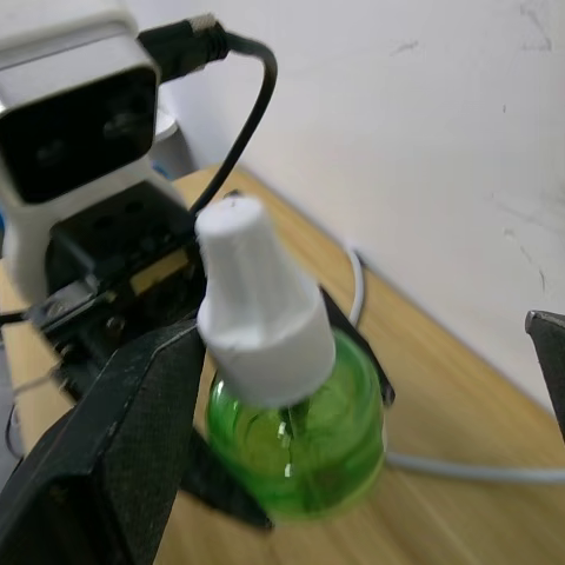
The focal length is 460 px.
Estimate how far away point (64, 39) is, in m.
0.105
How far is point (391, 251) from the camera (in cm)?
43.4
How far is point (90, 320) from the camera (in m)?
0.130
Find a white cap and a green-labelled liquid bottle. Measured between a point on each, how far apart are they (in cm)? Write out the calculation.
White cap: at (265, 330), depth ≈ 8.9 cm
Green-labelled liquid bottle: at (293, 412), depth ≈ 10.5 cm
Difference in the image plane ≈ 2.1 cm
Depth difference = 10.5 − 8.9 = 1.6 cm
Distance = √(difference in the image plane² + depth difference²) = √(2.1² + 1.6²) = 2.6 cm
